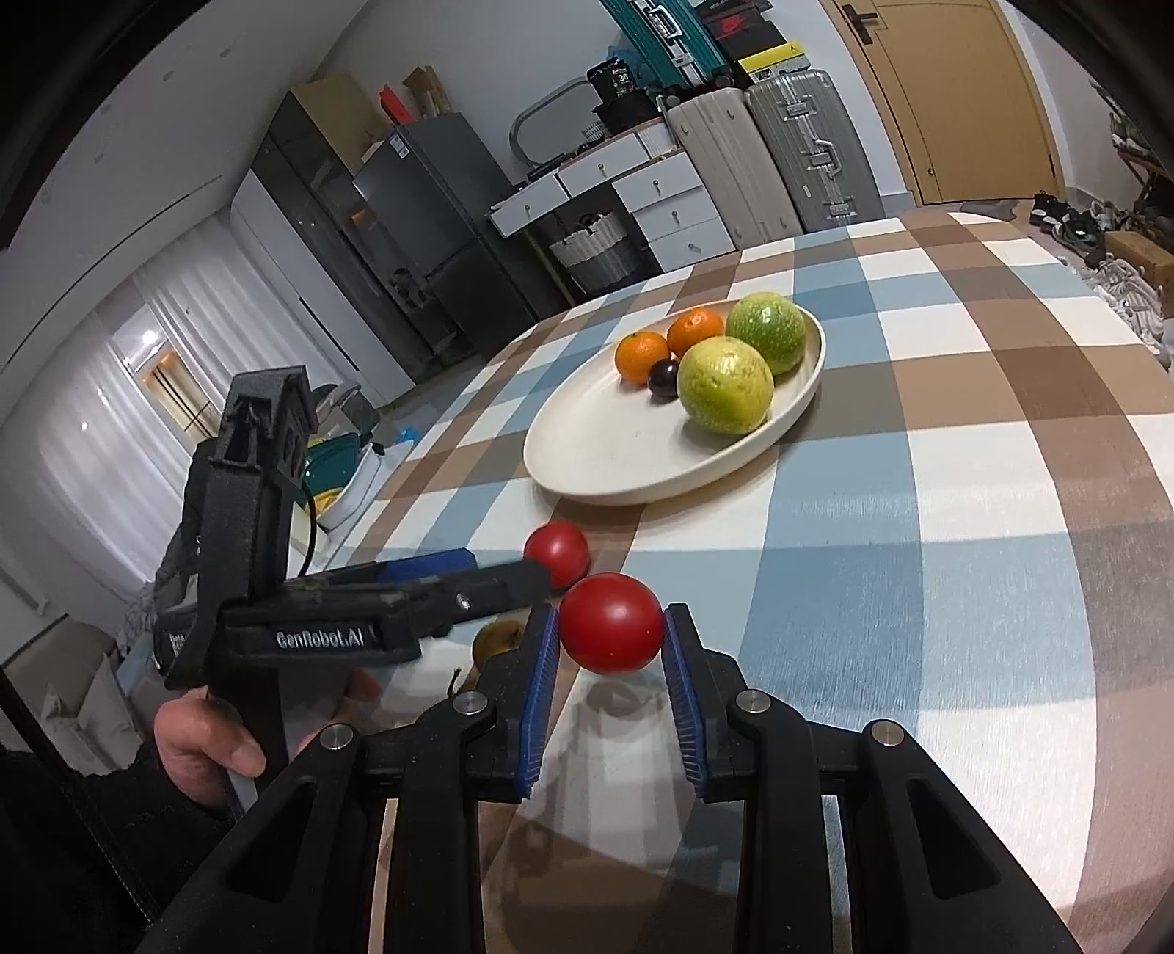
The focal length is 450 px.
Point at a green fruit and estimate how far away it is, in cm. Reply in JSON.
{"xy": [723, 379], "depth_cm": 19.5}
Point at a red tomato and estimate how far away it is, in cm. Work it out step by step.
Pixel: (609, 617)
Opposite edges: (605, 573), (616, 673)
Span in the image = √((616 - 605)² + (673 - 573)²) = 101 px
Real span ≈ 2.8 cm
Depth = focal length · real span / span in the image = 450 · 2.8 / 101 = 12.5 cm
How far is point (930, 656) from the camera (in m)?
0.110
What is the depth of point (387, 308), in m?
2.763
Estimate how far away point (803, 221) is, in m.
1.590
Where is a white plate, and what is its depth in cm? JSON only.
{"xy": [601, 442], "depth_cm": 28.9}
